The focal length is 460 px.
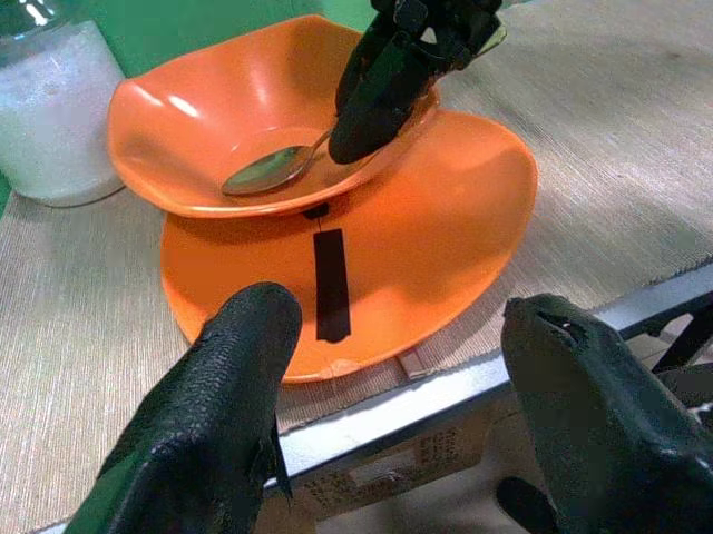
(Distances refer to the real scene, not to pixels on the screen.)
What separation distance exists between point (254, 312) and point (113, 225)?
0.885ft

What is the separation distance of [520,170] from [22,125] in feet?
1.005

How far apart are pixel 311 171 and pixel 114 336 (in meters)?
0.149

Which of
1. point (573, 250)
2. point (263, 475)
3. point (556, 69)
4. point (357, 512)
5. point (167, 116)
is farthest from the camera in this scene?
point (357, 512)

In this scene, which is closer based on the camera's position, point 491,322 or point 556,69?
point 491,322

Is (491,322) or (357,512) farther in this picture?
(357,512)

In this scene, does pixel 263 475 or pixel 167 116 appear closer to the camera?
pixel 263 475

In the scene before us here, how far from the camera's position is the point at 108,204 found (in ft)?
1.054

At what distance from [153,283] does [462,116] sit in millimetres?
223

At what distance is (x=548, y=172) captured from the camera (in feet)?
0.922

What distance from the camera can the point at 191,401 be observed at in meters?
0.062

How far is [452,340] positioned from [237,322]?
0.508 ft

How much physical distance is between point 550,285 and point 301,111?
0.683 feet

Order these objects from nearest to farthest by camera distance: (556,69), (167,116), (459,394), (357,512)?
1. (459,394)
2. (167,116)
3. (556,69)
4. (357,512)

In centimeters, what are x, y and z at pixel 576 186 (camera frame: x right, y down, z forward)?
(13.0, -4.8, 27.1)

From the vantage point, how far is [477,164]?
10.92 inches

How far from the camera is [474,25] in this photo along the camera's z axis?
0.198 m

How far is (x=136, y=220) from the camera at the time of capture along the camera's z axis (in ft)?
1.009

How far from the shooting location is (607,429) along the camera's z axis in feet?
0.207

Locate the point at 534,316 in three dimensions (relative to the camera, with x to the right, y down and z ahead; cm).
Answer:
(3.4, 1.0, 8.8)

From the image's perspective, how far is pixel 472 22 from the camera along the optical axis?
19.7 cm

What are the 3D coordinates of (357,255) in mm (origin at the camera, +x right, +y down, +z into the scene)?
(-2, -6, 254)

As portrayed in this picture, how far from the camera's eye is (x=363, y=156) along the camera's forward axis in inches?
9.67
